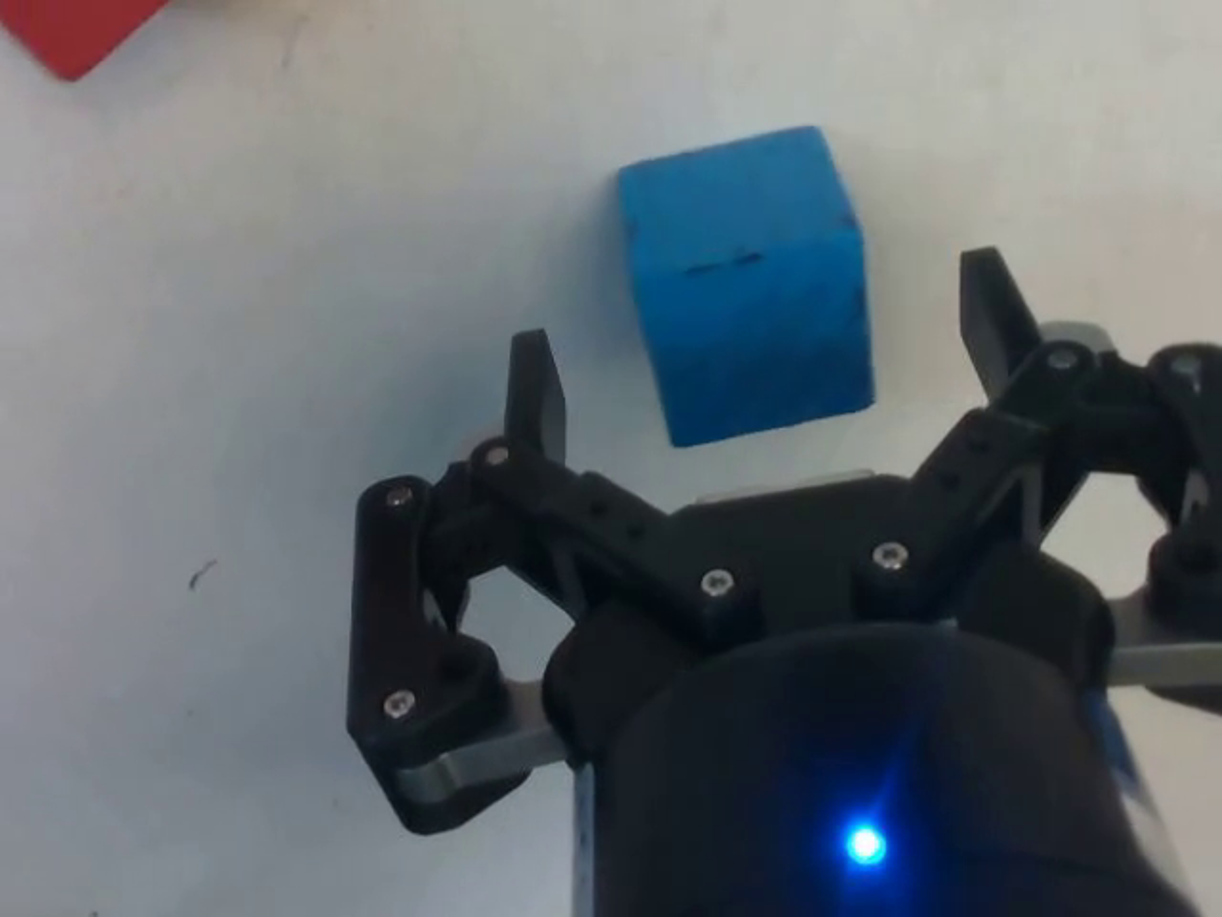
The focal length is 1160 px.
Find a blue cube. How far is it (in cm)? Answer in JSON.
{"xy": [745, 234], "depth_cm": 24.7}
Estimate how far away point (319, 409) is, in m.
0.324
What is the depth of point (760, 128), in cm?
27.7
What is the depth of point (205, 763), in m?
0.425
